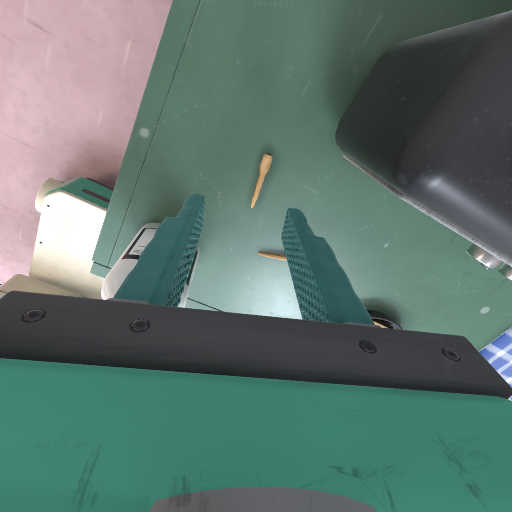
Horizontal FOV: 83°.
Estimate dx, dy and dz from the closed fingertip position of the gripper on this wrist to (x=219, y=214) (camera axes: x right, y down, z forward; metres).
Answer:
(-0.030, -0.016, 0.095)

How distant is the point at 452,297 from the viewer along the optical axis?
1.210ft

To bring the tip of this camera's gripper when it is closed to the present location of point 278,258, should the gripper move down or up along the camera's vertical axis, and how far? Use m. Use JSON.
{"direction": "down", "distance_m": 0.030}

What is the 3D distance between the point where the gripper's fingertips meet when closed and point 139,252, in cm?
10.3

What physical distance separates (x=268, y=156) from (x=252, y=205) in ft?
0.168

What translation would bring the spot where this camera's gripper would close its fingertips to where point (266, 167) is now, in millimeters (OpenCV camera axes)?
(18, -55, 63)

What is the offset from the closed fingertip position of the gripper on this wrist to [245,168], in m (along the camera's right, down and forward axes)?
(-0.002, -0.057, 0.072)

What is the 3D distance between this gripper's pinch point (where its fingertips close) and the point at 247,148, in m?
0.096

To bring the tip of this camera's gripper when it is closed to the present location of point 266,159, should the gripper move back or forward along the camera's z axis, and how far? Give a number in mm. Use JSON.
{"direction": "forward", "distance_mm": 59}

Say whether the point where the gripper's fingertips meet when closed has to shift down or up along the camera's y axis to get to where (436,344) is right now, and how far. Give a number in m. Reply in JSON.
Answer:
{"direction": "down", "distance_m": 0.052}

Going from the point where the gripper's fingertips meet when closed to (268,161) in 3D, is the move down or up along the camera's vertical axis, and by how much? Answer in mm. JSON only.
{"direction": "up", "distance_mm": 60}

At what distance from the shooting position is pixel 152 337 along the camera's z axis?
2.67 inches

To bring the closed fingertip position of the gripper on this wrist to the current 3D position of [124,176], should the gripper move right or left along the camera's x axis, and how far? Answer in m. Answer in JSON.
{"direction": "left", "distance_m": 0.118}

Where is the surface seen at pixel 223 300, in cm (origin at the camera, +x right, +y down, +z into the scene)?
(-4.0, 5.5, 36.0)

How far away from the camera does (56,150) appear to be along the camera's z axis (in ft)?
3.330

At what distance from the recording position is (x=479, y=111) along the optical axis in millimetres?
120

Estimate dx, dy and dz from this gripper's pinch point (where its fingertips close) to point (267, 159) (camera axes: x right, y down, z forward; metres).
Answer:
(0.019, -0.061, 0.059)

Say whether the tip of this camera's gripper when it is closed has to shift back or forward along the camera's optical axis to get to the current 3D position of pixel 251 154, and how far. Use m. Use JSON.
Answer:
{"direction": "forward", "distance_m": 0.066}
